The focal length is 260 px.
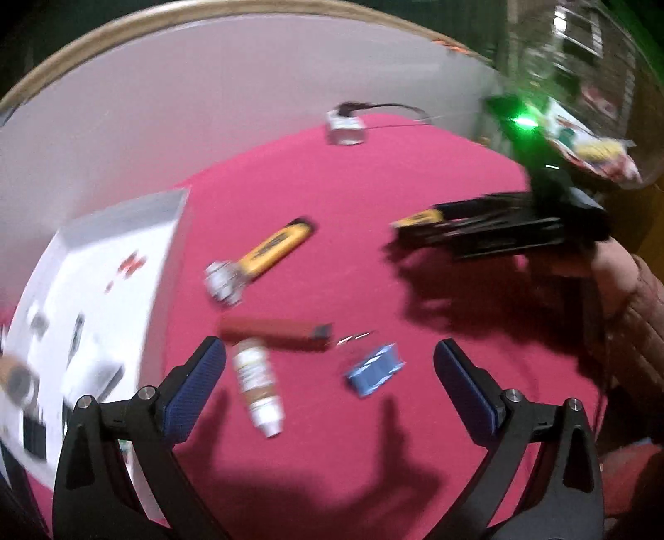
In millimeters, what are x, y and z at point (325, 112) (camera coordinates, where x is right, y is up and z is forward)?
(-7, 324, 449)

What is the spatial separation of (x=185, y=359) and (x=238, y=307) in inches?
2.33

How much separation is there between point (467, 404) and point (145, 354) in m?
0.17

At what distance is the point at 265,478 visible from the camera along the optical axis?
0.11m

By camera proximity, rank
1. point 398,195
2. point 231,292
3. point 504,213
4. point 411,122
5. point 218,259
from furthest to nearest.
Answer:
point 411,122 → point 398,195 → point 218,259 → point 231,292 → point 504,213

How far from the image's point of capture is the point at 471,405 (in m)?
0.07

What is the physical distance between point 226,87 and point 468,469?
1.660ft

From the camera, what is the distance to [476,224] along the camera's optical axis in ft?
0.47

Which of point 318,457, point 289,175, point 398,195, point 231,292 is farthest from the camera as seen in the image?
point 289,175

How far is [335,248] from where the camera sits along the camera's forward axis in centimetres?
22.9

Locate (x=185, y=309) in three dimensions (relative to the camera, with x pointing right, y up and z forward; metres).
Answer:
(-0.118, -0.031, 0.187)

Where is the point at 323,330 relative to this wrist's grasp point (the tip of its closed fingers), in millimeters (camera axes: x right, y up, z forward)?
(-3, -2, 28)

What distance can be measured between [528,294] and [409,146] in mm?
314

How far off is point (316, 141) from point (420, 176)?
0.19 meters

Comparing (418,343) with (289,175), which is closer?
(418,343)

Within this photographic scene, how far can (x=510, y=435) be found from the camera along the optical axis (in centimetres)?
4.7

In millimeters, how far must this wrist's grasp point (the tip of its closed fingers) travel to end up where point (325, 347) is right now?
39

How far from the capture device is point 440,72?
61.5cm

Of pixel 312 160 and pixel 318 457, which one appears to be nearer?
pixel 318 457

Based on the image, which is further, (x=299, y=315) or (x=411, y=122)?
(x=411, y=122)

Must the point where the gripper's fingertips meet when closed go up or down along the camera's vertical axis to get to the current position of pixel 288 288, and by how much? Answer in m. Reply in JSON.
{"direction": "up", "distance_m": 0.022}

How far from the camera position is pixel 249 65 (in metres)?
0.29

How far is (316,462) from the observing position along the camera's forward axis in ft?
0.39

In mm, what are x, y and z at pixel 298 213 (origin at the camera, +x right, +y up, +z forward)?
(-32, 62, 264)

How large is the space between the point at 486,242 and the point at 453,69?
3.239ft

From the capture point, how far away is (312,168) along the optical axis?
1.087 ft

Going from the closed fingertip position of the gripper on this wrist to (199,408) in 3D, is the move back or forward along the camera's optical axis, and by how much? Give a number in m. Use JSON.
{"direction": "back", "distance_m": 0.049}
